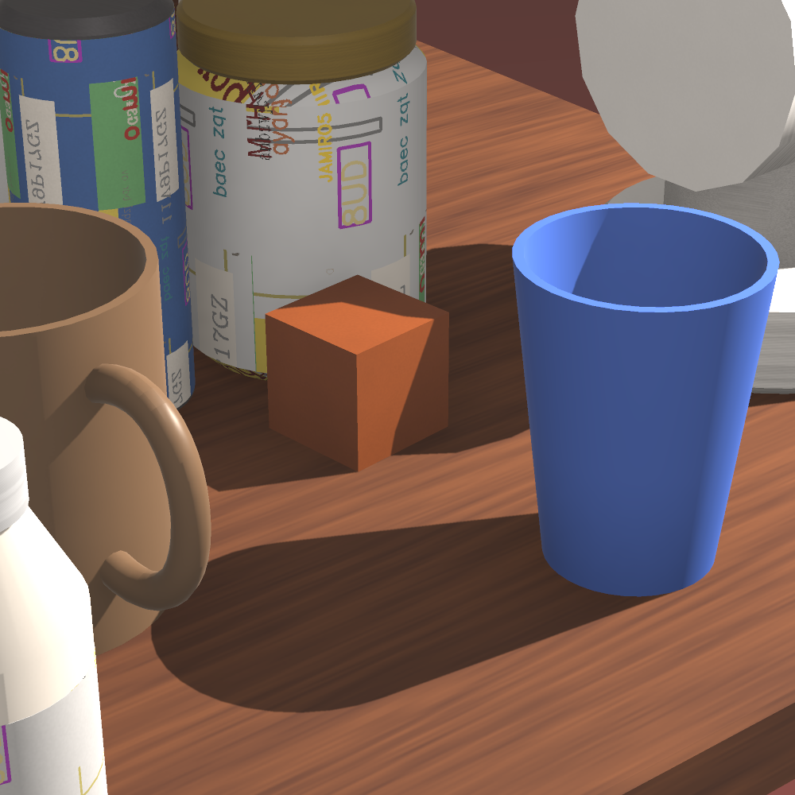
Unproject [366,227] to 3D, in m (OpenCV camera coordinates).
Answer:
(-0.010, -0.053, 0.659)

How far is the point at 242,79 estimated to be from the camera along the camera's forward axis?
63.8 cm

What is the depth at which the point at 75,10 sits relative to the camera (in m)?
0.598

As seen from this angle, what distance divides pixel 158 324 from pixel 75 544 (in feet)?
0.196

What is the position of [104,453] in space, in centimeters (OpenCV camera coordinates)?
(-7.3, 1.4, 52.6)

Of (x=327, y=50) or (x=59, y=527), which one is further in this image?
(x=327, y=50)

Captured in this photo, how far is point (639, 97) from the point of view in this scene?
0.666m

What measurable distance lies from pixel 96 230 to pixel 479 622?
0.483ft

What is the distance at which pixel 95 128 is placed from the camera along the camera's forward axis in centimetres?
60.3

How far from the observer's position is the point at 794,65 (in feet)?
2.017

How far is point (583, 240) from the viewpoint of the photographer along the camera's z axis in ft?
1.904

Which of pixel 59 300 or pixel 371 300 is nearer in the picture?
pixel 59 300

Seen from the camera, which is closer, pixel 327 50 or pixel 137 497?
pixel 137 497

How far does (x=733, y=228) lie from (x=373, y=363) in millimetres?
117

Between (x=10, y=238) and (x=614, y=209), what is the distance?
16.6cm

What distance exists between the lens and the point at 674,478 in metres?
0.552

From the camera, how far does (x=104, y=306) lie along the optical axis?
51.3 cm

